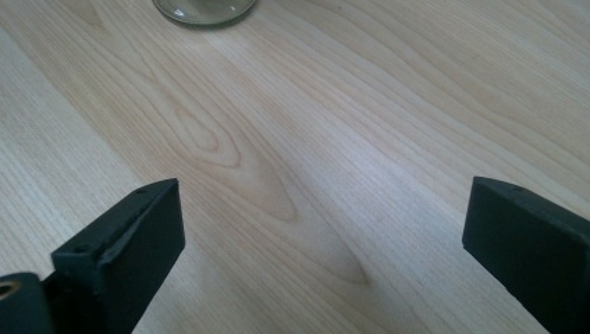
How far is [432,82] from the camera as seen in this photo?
0.570ft

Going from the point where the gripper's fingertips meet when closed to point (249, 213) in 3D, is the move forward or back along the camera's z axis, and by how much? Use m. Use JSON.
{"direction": "forward", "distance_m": 0.021}

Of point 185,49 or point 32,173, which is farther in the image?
point 185,49

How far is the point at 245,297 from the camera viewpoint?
0.394 feet

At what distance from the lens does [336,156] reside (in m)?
0.149

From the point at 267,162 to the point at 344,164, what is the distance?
0.037 meters

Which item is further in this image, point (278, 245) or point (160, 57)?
point (160, 57)

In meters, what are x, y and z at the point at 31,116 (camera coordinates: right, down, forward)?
(-0.126, -0.024, 0.144)

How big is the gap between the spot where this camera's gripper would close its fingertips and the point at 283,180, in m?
0.032

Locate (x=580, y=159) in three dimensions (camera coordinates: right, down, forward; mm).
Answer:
(153, -4, 161)

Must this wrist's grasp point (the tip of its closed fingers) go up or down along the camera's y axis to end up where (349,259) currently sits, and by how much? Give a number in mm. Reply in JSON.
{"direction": "down", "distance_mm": 33}

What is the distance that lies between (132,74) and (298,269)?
0.427 ft

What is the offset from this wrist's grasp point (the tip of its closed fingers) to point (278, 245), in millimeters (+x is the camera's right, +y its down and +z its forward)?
(-15, 27, 17)

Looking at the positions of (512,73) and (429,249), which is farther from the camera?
(512,73)

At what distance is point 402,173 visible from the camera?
14.8 cm

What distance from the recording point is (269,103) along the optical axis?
158mm

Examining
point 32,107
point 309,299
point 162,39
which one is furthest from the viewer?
point 162,39

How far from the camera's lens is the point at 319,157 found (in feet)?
0.484

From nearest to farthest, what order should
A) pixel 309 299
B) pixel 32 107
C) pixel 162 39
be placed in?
1. pixel 309 299
2. pixel 32 107
3. pixel 162 39

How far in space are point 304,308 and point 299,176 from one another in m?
0.057

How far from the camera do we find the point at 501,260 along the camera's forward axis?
0.250 ft

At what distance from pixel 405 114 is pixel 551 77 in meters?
0.103

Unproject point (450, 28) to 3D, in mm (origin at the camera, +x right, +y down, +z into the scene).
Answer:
(101, -89, 194)

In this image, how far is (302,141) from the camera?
15.0 cm

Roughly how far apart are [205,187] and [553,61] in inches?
8.78

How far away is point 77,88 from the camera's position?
0.152m

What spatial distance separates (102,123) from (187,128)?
4.1cm
